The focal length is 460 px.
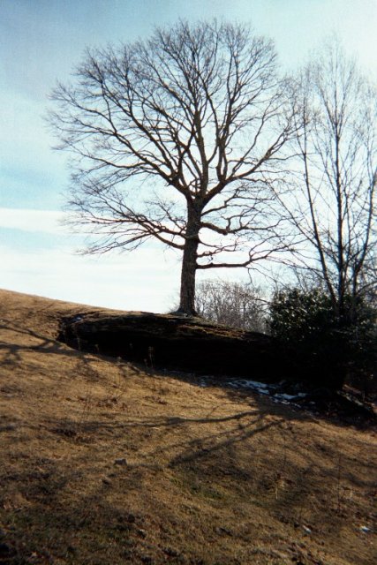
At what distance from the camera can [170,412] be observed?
666 cm

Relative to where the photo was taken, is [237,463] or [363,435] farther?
[363,435]

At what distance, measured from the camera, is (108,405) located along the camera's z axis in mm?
6316

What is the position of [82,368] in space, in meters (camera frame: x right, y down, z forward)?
(-1.89, 1.54, 8.16)

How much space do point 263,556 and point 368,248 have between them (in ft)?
25.8

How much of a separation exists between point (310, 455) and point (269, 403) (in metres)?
2.69

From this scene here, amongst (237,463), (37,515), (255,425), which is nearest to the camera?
(37,515)

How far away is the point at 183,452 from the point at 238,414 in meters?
2.34

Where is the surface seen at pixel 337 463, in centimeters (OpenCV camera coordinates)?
(201, 244, 615)

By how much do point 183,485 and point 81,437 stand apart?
1.26 meters

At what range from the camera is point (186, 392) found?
828cm

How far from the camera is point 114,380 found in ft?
26.2

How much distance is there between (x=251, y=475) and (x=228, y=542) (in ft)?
4.89

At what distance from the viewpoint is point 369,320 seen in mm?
10383

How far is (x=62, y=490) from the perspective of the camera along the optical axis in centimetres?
376

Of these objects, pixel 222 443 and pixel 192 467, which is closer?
pixel 192 467

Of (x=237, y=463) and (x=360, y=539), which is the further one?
(x=237, y=463)

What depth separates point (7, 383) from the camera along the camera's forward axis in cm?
636

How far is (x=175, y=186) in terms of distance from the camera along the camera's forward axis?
16.9m

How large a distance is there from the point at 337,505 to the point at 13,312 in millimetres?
8859

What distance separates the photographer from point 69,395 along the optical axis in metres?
6.41

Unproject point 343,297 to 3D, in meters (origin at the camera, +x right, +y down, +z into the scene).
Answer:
(3.57, 0.33, 10.49)

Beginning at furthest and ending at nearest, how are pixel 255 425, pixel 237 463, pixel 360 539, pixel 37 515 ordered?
pixel 255 425 → pixel 237 463 → pixel 360 539 → pixel 37 515
